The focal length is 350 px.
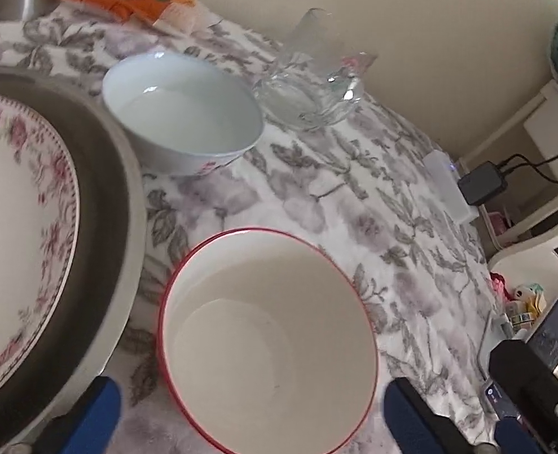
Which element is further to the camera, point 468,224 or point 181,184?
point 468,224

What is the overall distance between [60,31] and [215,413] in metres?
0.36

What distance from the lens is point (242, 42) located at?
41.9 cm

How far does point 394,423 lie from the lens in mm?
102

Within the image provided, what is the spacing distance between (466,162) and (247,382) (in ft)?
2.10

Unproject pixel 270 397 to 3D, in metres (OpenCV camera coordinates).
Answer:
(-0.004, 0.101, 0.188)

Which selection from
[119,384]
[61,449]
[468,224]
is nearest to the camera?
[61,449]

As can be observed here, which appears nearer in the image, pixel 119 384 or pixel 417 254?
pixel 119 384

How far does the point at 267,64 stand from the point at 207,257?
13.30 inches

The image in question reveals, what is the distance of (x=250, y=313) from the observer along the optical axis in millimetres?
212

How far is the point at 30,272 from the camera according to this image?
0.409ft

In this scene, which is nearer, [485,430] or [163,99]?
[163,99]

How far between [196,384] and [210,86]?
0.21 m

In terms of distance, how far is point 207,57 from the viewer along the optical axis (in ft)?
1.11

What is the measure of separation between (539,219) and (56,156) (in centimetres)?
61.1

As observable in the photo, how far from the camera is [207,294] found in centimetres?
19.3

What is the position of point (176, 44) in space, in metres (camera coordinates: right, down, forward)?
(-0.105, -0.204, 0.329)

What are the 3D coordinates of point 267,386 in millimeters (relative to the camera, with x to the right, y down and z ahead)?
(-6, 95, 191)

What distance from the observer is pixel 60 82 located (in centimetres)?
16.3

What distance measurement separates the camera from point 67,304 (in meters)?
0.11

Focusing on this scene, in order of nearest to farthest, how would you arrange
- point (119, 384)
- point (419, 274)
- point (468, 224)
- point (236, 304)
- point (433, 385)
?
point (119, 384) < point (236, 304) < point (433, 385) < point (419, 274) < point (468, 224)

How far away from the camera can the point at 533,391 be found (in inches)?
3.34

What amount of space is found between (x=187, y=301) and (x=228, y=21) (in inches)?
17.11
